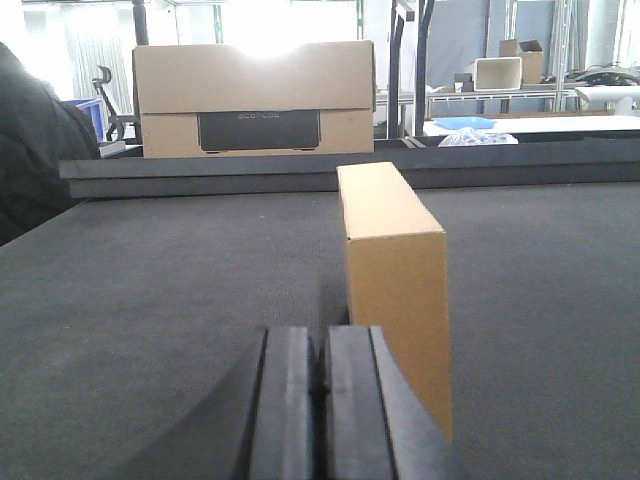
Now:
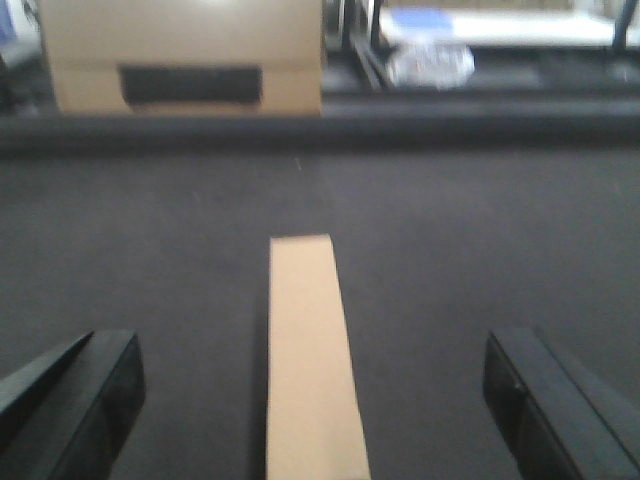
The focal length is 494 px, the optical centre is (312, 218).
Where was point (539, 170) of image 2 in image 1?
[595, 195]
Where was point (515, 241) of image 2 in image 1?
[577, 235]
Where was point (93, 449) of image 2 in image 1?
on the gripper
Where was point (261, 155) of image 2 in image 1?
[319, 189]
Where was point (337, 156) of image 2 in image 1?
hidden
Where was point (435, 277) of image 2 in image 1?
[497, 257]
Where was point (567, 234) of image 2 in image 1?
[631, 231]
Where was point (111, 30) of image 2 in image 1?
[193, 86]
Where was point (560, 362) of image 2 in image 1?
on the gripper
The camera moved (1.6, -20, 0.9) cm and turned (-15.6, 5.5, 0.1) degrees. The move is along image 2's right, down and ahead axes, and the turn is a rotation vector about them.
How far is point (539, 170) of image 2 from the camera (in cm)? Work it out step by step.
Same point in image 1: (595, 195)
Lens distortion: small
Corrected for the turn = (595, 195) rotated by (15.6, -5.5, -0.1) degrees = (547, 59)
Parallax in y = 59 - 170 = -111 px
Pixels from centre = 59 - 218 = -159 px
Depth = (focal length * move down - pixels from centre * move ahead) / parallax = (494 * (-20) - (-159) * 0.9) / (-111) = (-9880 - (-143.1)) / (-111) = -9736.9 / (-111) = 87.7 cm
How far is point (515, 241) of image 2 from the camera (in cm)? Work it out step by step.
Same point in image 1: (577, 235)
Lens distortion: small
Corrected for the turn = (577, 235) rotated by (15.6, -5.5, -0.1) degrees = (525, 100)
Parallax in y = 100 - 241 = -141 px
Pixels from centre = 100 - 218 = -118 px
Depth = (focal length * move down - pixels from centre * move ahead) / parallax = (494 * (-20) - (-118) * 0.9) / (-141) = (-9880 - (-106.2)) / (-141) = -9773.8 / (-141) = 69.3 cm
